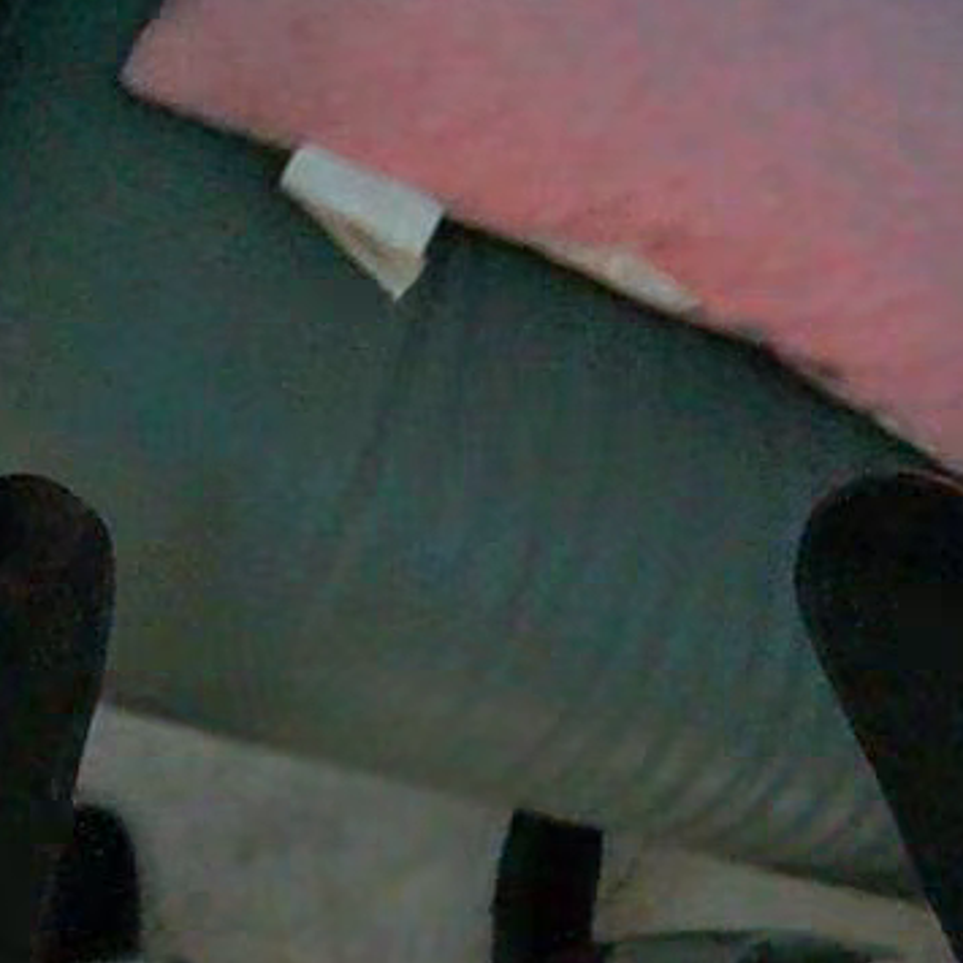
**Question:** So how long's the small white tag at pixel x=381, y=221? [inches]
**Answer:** around 1.9 inches

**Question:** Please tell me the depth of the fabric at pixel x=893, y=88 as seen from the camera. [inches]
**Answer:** around 12.5 inches

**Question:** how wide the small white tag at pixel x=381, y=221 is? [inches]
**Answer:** around 1.0 inches

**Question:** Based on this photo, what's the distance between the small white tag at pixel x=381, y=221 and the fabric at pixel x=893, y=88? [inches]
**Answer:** around 6.1 inches

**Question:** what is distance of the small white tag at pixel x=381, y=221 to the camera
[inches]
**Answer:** around 12.7 inches

